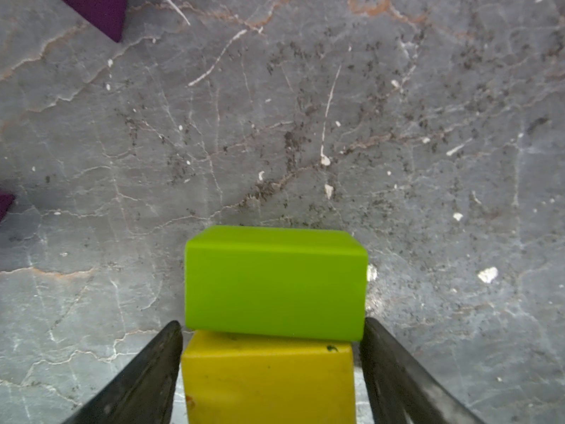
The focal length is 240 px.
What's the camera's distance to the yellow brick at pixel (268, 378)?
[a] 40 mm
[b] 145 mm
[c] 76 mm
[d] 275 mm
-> c
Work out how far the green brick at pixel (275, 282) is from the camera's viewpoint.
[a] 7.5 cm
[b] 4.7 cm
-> a
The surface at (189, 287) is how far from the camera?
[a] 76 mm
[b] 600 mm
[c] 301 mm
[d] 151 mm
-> a
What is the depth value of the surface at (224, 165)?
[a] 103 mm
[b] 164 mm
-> a
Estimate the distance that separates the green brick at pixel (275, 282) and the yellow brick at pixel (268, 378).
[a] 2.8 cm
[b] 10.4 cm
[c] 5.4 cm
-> a
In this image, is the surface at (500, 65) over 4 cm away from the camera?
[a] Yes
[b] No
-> a
